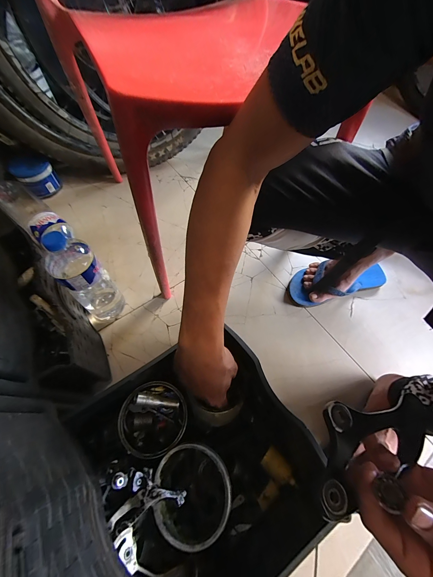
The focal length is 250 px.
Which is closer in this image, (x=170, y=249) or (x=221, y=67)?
(x=221, y=67)

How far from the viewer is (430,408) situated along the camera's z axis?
1.223ft

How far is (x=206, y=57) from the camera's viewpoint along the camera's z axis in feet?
1.053

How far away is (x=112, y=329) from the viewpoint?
586 mm

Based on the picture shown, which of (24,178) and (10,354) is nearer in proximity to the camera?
(10,354)

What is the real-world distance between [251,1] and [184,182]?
452mm

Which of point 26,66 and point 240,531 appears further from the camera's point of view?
point 26,66

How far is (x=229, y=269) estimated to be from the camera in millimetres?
293

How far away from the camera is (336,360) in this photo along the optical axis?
58.3cm

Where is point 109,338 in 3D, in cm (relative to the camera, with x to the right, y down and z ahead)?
(-24.3, 11.0, 57.6)

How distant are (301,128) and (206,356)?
0.262 meters

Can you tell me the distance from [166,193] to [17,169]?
417mm

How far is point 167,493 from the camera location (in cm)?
33.7

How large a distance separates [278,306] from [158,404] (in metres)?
0.360

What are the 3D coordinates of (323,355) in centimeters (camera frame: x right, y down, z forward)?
(25.0, 15.2, 58.9)

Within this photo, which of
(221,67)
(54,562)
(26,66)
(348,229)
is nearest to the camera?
(54,562)

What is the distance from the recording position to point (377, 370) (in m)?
0.568

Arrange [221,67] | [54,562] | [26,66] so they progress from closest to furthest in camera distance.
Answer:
1. [54,562]
2. [221,67]
3. [26,66]

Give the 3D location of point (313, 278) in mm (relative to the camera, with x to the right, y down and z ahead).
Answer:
(251, -29, 634)

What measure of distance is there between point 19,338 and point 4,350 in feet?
0.125

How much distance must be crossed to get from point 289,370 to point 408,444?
1.024ft

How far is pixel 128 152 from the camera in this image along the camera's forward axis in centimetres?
28.3

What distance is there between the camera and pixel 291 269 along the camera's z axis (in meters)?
0.682
